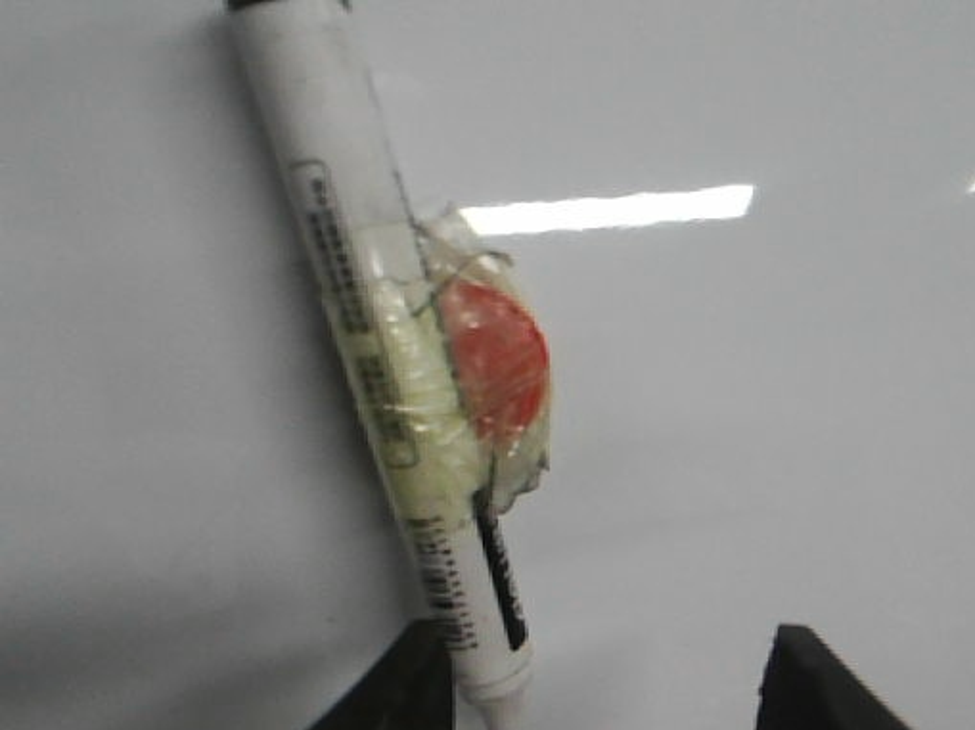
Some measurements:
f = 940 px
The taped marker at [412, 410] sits 50 millimeters from the gripper's fingertips.
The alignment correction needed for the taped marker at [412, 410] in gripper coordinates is 29 millimeters to the left and 25 millimeters up.
